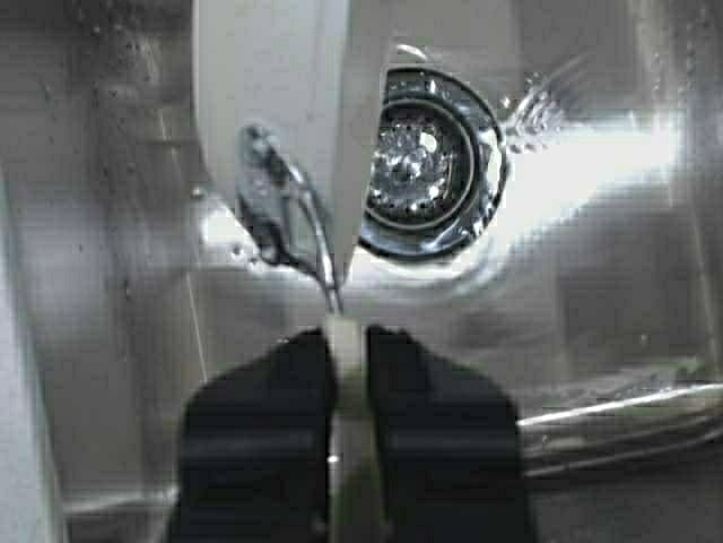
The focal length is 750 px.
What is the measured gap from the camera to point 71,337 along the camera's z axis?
32.3 cm

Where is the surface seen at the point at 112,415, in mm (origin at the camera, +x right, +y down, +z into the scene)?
(-115, 56, 346)

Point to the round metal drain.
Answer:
(425, 165)

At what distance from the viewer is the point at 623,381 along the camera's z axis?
0.455m

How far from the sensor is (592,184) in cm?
44.9

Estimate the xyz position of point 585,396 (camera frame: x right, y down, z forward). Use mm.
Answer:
(137, 63, 462)

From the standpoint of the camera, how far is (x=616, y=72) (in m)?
0.449

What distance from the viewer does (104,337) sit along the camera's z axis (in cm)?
35.3

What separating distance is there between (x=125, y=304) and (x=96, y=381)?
2.22 inches

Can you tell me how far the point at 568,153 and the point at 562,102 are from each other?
0.031m

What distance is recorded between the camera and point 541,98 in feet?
1.457

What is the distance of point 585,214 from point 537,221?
0.095 feet

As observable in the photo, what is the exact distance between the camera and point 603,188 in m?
0.453

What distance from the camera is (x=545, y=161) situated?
44.6 cm

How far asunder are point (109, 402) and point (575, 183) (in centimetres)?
28.7
